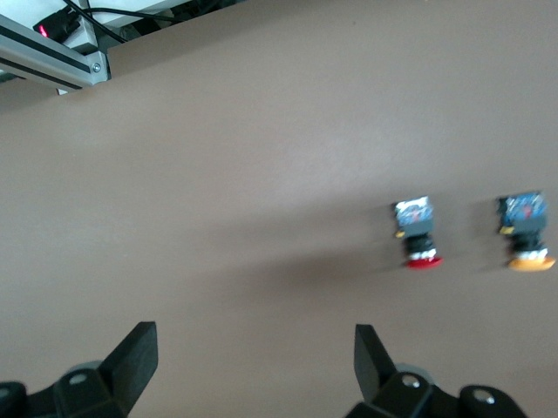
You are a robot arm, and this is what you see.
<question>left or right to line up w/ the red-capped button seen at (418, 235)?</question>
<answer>right</answer>
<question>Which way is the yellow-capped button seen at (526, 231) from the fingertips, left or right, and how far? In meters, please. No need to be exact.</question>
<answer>Should be 0.27 m right.</answer>
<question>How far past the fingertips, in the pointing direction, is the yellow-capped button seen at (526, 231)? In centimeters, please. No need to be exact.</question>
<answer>18 cm or so.</answer>
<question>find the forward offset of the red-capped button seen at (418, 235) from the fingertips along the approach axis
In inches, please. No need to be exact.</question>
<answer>8 in.</answer>
